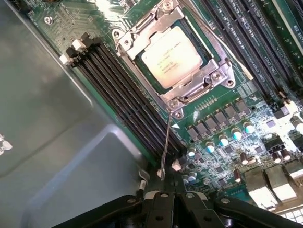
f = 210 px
depth order the spot at pixel (18,118) vs the spot at pixel (133,66) - farther = spot at pixel (133,66)
closest to lens, the spot at pixel (140,173) or the green motherboard located at (261,62) = green motherboard located at (261,62)
distance the metal-framed socket located at (202,85) to the spot at pixel (140,173) (centimetres) = 11.2
the metal-framed socket located at (202,85) depth (from camera) (centimetres) = 18.0
